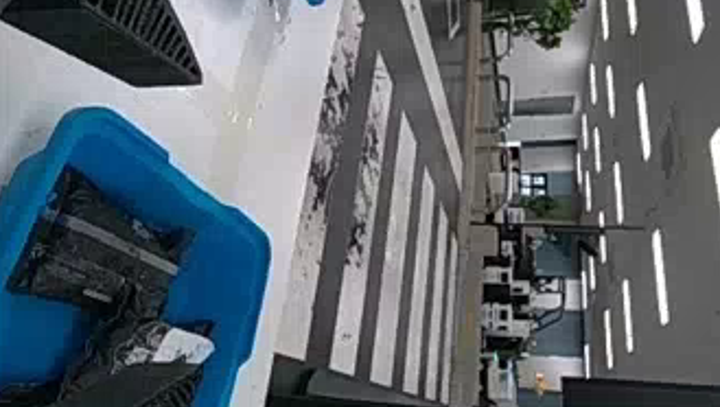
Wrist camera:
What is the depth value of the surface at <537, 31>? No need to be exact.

9.0m

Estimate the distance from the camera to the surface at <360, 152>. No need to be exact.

3.1m

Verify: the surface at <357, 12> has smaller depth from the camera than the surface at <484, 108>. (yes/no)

yes

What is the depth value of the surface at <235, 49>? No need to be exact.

0.6m

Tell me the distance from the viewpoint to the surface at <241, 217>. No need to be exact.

0.4m

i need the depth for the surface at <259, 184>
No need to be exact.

0.6m

